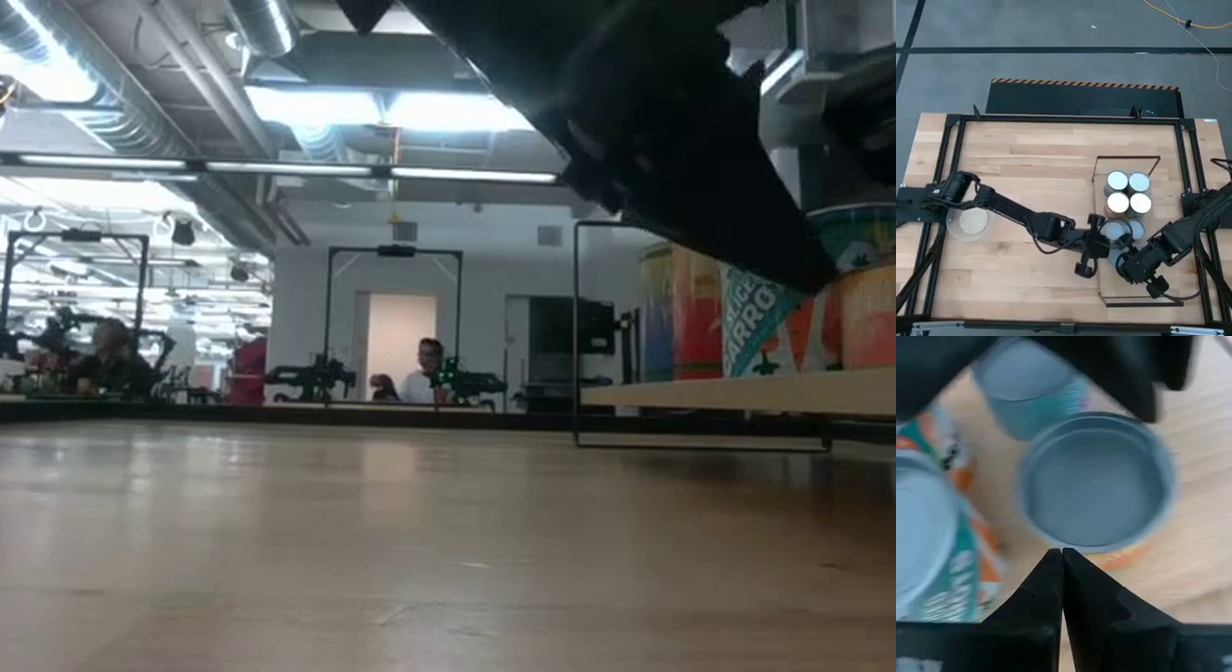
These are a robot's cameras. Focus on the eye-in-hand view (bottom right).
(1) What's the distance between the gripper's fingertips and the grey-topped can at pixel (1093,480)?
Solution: The grey-topped can at pixel (1093,480) is 3.9 centimeters away.
